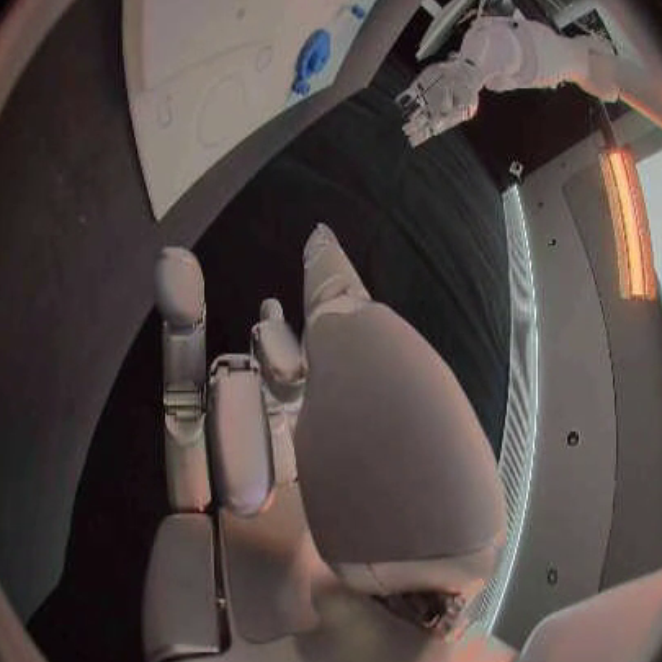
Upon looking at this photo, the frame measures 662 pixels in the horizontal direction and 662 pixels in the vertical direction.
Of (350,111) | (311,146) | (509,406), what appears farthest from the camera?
(509,406)

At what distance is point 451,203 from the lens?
1366 mm

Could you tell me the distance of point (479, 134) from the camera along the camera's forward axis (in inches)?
71.11

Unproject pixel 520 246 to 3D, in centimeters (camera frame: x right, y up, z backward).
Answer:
(195.9, 74.4, -173.2)

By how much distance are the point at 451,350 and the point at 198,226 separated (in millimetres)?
1187

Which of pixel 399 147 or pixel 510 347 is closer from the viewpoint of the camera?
pixel 399 147

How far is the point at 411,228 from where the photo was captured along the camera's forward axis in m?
1.067

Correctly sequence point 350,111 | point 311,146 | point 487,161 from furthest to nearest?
point 487,161
point 350,111
point 311,146

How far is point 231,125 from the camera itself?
0.187 meters

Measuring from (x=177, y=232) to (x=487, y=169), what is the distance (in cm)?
316.9

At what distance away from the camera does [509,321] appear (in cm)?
157.5

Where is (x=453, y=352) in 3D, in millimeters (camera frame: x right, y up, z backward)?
(667, -85, -1086)

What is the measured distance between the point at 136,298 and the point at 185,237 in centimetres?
9.0

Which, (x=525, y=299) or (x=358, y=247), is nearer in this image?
(x=358, y=247)

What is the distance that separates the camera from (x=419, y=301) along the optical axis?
100.7 cm

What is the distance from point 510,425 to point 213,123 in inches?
79.24

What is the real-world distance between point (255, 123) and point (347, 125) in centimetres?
101.8

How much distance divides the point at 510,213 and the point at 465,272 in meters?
1.577

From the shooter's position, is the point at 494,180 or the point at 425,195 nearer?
the point at 425,195

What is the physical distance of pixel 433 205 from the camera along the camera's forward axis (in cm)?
123.0

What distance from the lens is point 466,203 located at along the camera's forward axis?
1506 mm

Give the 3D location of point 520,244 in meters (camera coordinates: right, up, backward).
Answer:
(1.968, 0.761, -1.738)

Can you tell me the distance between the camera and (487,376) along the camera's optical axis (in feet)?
4.092
